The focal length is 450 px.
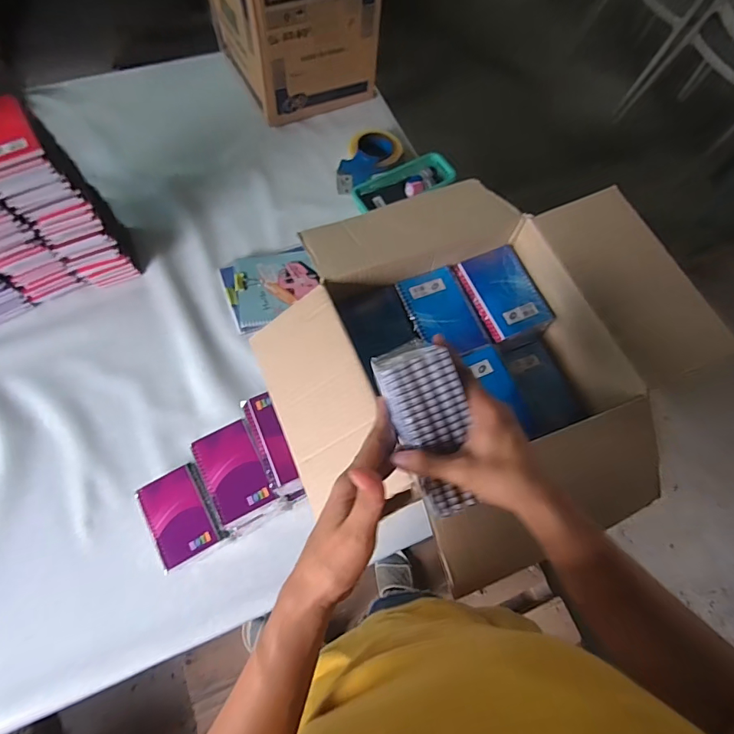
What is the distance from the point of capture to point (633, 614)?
314mm

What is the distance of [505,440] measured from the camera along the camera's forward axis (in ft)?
1.106

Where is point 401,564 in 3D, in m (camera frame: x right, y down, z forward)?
(0.103, 0.585, 1.325)

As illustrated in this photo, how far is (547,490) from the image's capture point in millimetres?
334

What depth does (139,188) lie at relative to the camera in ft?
3.324

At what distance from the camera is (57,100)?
44.65 inches

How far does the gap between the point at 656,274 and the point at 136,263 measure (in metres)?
0.925

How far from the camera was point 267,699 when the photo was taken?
29.0cm

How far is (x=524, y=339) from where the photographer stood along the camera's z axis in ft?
2.099

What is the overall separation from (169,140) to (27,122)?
16.64 inches

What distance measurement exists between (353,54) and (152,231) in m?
0.613

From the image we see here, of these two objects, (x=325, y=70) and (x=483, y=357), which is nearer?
(x=483, y=357)

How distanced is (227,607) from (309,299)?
49.9 centimetres

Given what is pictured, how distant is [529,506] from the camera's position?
329mm

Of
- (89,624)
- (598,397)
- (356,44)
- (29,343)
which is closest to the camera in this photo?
(598,397)

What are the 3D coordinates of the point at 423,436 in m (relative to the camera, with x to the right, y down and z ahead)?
(0.045, 0.055, 0.355)

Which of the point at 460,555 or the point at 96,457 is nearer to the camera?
the point at 460,555

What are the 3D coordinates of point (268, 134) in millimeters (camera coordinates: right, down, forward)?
(-242, -570, 1097)

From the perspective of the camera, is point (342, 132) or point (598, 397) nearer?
point (598, 397)

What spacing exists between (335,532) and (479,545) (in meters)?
0.250

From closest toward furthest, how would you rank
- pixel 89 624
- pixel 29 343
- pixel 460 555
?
pixel 460 555, pixel 89 624, pixel 29 343

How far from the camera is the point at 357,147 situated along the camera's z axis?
1012 millimetres

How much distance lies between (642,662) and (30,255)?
0.996 m
